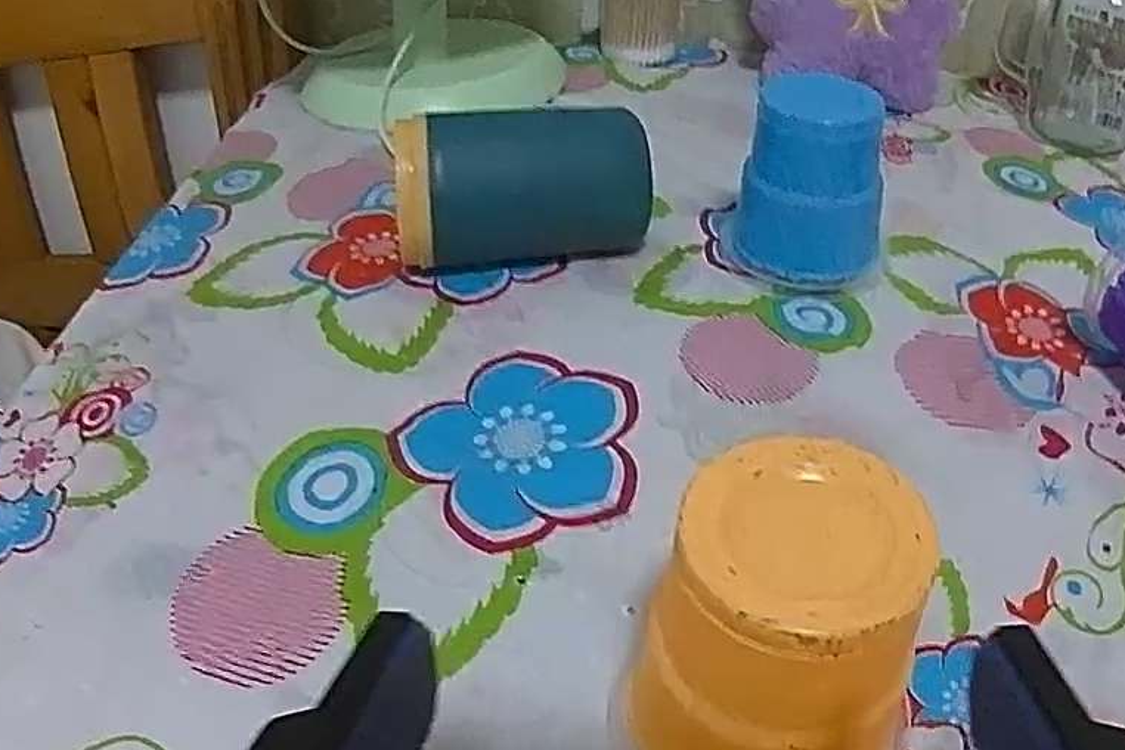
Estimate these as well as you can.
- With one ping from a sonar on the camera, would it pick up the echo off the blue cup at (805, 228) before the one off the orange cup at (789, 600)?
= no
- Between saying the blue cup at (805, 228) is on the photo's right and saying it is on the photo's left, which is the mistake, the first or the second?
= the second
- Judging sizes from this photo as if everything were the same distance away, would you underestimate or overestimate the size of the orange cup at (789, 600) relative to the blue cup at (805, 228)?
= overestimate
